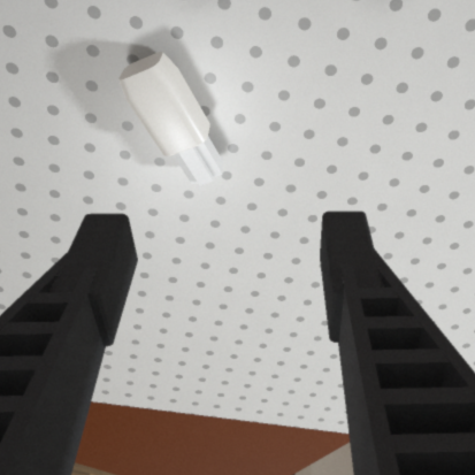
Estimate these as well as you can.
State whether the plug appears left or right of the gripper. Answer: left
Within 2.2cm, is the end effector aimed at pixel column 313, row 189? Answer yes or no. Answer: no
